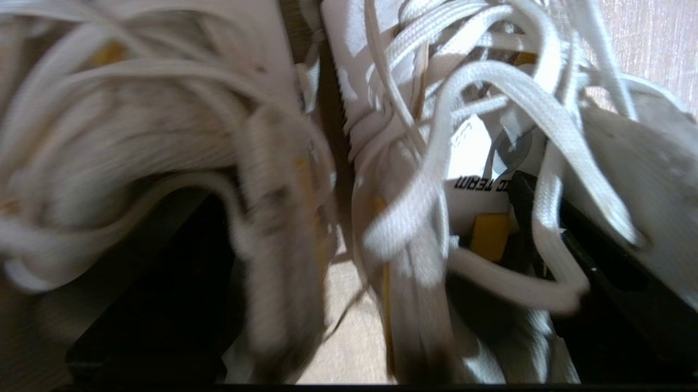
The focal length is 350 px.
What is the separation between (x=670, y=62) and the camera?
0.562ft

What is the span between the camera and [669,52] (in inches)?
6.68
